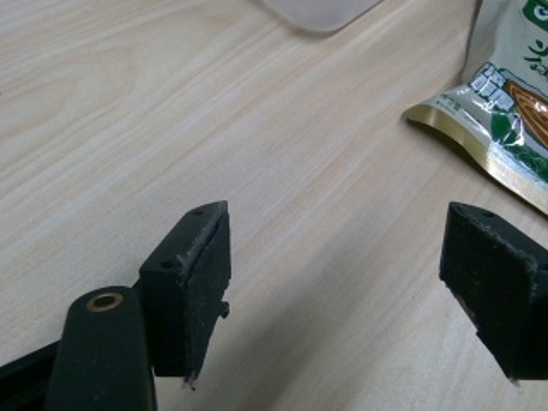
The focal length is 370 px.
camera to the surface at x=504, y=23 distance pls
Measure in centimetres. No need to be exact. 21 centimetres
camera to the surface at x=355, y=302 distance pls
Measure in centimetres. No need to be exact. 14 centimetres
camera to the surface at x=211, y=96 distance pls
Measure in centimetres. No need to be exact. 18 centimetres
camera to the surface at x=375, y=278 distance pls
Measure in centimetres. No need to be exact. 15 centimetres
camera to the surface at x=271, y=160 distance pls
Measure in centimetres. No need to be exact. 17 centimetres
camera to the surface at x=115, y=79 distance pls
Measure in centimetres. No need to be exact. 17 centimetres
